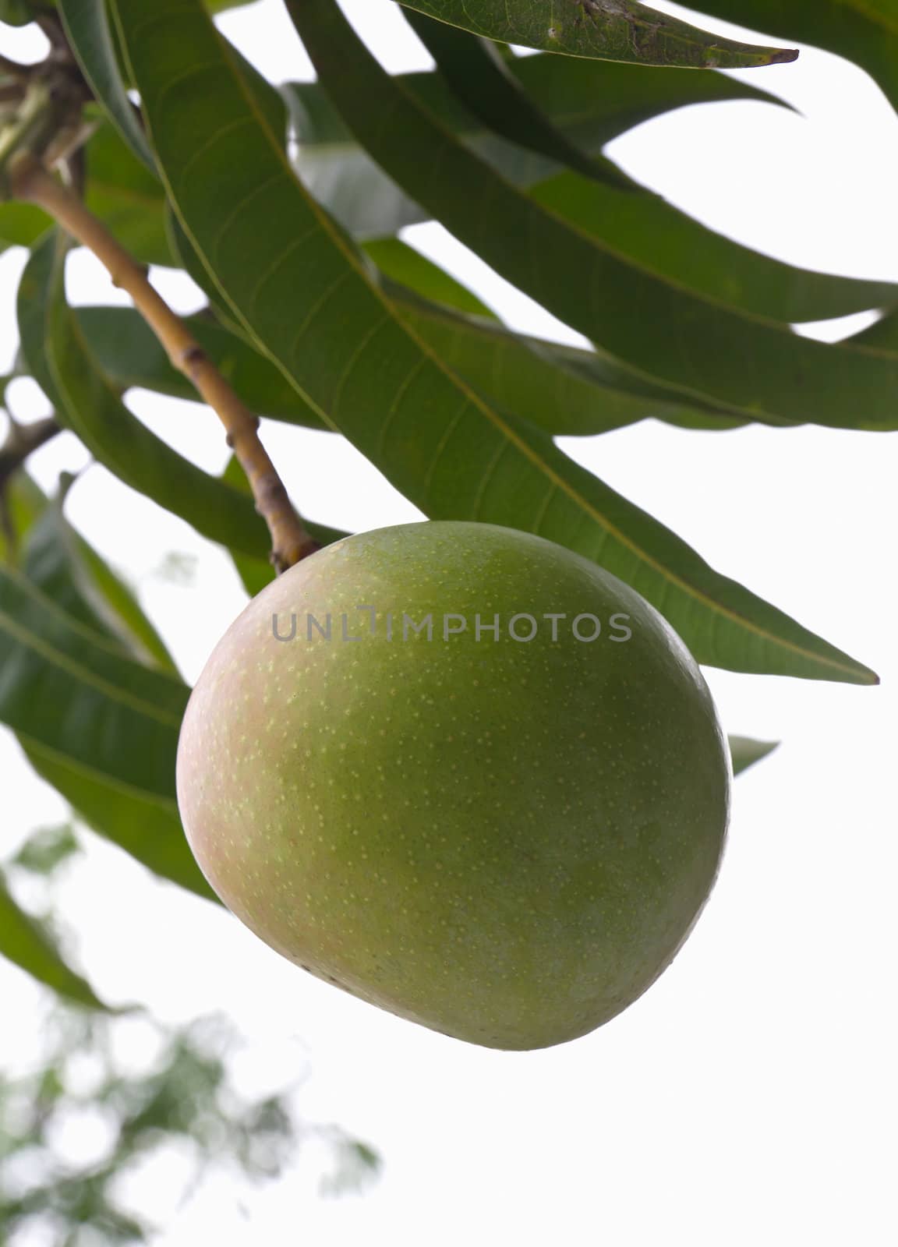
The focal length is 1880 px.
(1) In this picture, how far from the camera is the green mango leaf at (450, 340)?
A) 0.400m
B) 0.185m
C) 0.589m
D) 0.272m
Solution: A
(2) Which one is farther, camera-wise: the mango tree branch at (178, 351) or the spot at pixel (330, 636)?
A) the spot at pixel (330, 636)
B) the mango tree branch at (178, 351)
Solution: B
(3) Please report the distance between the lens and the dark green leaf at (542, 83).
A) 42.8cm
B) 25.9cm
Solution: A
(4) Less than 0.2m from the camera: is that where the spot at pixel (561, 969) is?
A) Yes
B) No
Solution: B
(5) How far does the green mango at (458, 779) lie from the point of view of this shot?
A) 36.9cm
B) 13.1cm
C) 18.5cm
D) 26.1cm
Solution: D
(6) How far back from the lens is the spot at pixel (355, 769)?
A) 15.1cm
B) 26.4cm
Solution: B
